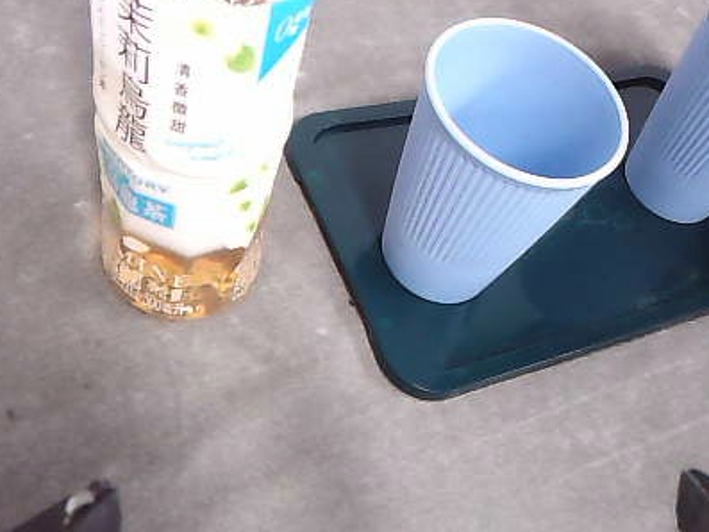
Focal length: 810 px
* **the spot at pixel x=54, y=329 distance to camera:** 333 millimeters
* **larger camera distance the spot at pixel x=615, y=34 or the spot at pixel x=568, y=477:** The spot at pixel x=615, y=34
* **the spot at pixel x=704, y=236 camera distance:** 446 millimeters
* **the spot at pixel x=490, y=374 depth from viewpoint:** 363 millimeters
